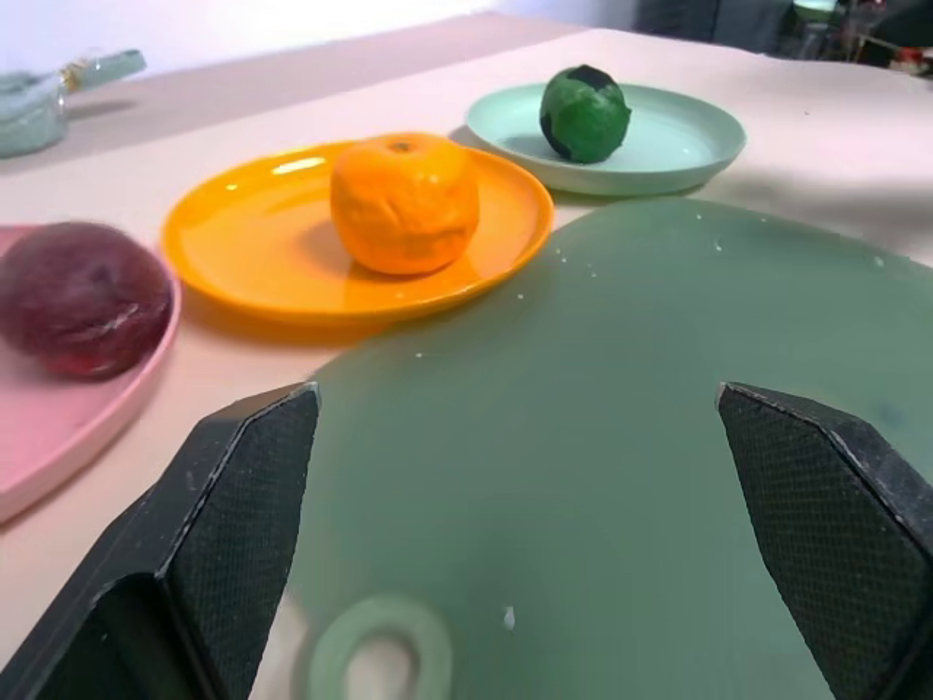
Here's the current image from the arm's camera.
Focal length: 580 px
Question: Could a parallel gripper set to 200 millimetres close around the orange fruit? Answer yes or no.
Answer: yes

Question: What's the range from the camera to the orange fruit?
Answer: 254 millimetres

